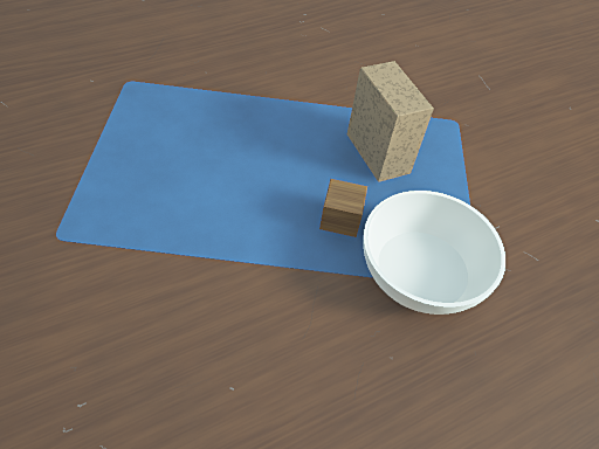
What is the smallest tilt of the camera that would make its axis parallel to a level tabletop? 52 deg.
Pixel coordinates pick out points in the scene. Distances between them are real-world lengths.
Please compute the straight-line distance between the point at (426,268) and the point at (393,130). 12.4 centimeters.
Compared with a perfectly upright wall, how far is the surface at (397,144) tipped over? 0 deg.
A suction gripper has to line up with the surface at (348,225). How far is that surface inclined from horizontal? 90 deg.
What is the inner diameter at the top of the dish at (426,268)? 10.9 centimeters.
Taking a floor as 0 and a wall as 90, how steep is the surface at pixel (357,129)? 90 deg.
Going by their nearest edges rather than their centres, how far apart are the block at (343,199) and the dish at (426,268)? 0.7 centimeters.
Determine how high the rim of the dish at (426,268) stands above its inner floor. 3.6 centimeters.
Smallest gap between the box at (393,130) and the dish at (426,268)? 4.8 centimeters.
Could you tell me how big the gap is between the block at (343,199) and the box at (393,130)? 4.1 centimeters.
